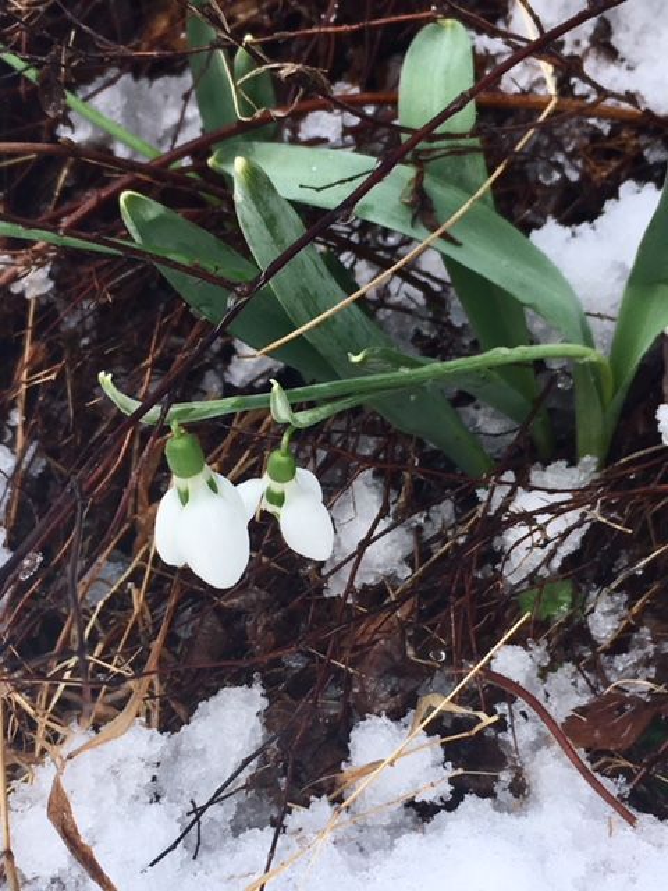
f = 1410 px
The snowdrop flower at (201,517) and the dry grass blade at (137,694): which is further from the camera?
the dry grass blade
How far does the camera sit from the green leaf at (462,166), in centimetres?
27.5 centimetres
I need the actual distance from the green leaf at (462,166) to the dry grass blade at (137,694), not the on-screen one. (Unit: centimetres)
13.0 centimetres
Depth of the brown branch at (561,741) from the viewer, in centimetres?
27.6 centimetres
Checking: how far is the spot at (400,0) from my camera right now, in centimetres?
33.4 centimetres
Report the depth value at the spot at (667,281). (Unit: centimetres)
26.9 centimetres
